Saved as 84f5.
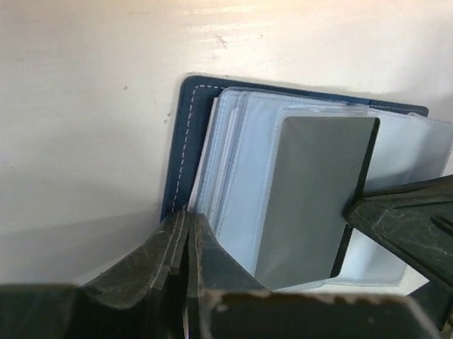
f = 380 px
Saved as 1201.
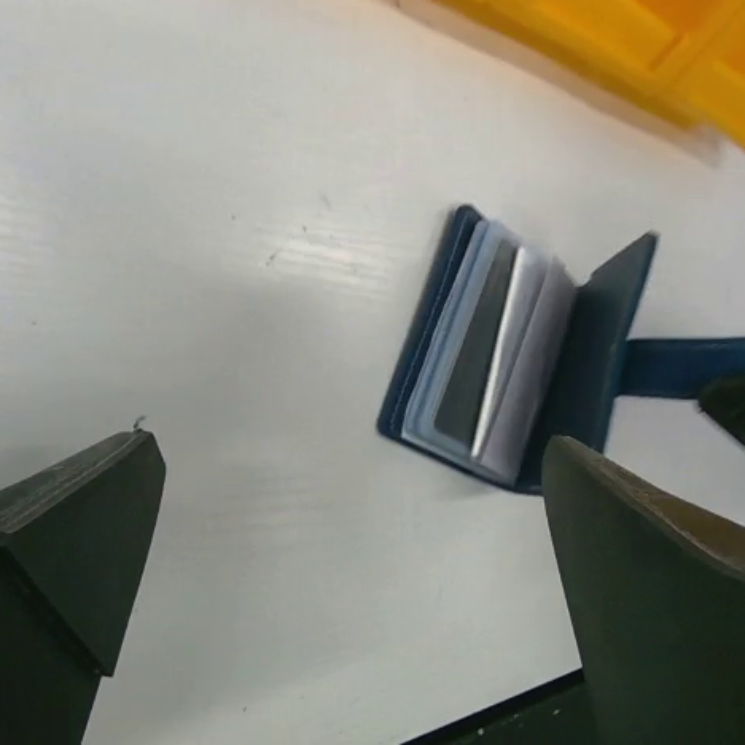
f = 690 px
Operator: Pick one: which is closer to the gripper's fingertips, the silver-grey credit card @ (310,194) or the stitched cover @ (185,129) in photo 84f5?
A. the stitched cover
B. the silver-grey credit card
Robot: A
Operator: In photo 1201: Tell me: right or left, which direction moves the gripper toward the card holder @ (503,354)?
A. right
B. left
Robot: A
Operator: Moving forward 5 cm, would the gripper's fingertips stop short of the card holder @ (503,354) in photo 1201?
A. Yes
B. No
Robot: A
